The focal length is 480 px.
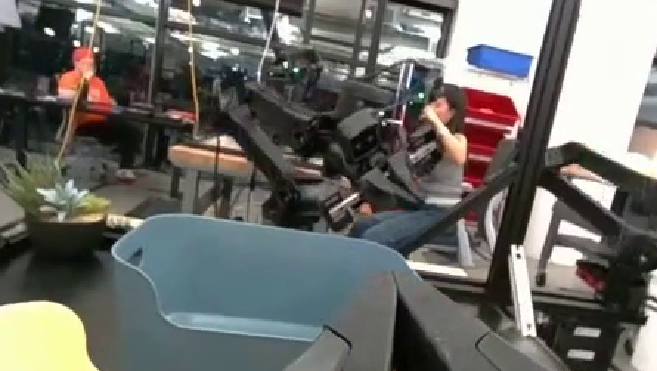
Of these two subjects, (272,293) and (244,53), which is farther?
(244,53)

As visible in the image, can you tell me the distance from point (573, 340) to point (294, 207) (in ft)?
2.222

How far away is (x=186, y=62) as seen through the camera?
15.241 ft

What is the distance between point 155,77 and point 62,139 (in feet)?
3.707

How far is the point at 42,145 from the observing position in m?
4.821

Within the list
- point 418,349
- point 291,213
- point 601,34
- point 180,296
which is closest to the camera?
point 418,349

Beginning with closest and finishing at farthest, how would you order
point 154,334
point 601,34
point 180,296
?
point 154,334 < point 180,296 < point 601,34

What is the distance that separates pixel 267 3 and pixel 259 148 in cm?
404.0

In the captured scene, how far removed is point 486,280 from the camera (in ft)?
2.981

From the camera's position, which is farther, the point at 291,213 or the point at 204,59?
the point at 204,59

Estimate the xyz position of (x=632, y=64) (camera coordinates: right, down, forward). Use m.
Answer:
(2.620, -1.042, 4.044)

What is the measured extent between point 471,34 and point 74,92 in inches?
148.39

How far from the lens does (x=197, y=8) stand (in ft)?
15.000

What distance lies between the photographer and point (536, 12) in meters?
4.223

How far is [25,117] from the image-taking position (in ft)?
15.698

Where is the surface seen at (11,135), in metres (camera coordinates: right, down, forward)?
(-3.111, -0.487, 4.806)

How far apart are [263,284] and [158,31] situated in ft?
15.027

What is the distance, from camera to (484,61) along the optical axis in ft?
13.870

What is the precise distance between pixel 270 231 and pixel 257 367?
207 millimetres

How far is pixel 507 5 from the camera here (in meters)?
4.247

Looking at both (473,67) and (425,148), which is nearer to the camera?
(425,148)

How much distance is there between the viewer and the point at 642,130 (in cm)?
432.2

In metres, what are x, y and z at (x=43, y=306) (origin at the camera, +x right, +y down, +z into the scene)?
(-0.176, 0.075, 0.297)
